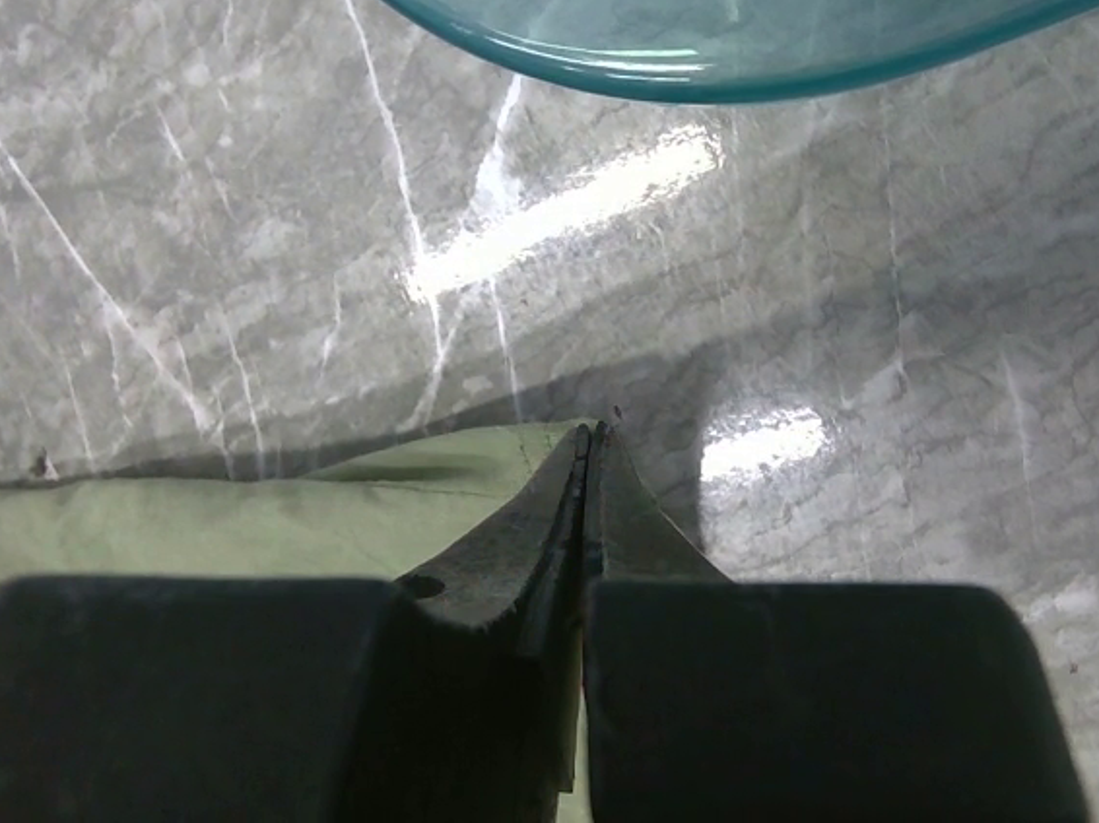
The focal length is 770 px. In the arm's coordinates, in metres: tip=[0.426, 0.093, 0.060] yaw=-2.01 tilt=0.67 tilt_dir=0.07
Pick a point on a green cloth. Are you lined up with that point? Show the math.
Green cloth: pixel (377, 513)
Where the gripper would land, going straight down: (667, 374)
Offset right in the picture ≈ -0.085 m
Offset up in the picture ≈ -0.050 m
Picture right, in the arm's axes = (cos(yaw), sin(yaw)) = (cos(-2.01), sin(-2.01)) = (-0.425, -0.905)
Picture up, in the arm's axes = (-sin(yaw), cos(yaw)) = (0.905, -0.425)
Move = offset right · picture right + offset up · picture up = -0.085 · (-0.425, -0.905) + (-0.050) · (0.905, -0.425) = (-0.009, 0.098) m
Target = tip + move = (0.426, 0.093) + (-0.009, 0.098) = (0.417, 0.191) m
Distance to move = √((-0.009)² + 0.098²) = 0.098 m
Lined up (within 0.02 m)? 0.098 ≥ 0.02, so no
